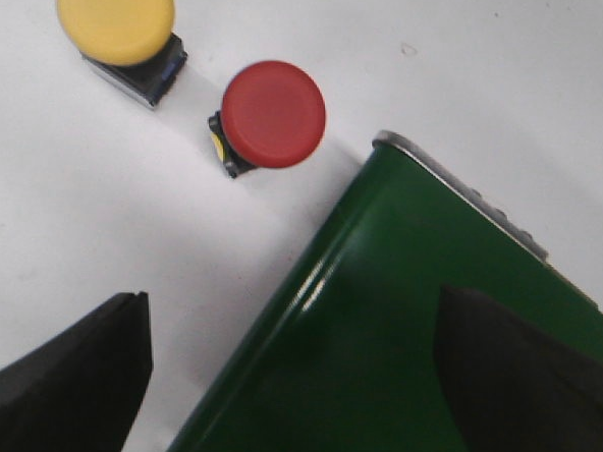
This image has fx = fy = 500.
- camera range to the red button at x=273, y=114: 7in
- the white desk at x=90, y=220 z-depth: 9in
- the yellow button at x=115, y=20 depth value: 7in
